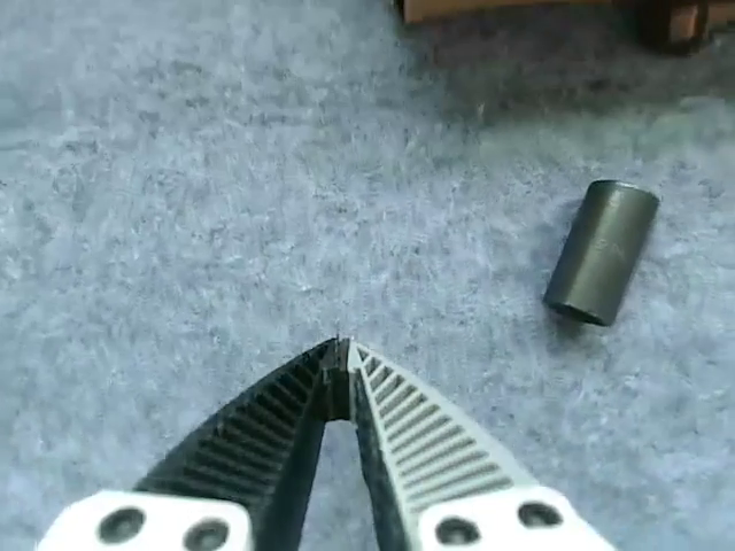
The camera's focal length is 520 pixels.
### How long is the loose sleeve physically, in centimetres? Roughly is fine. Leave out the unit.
3

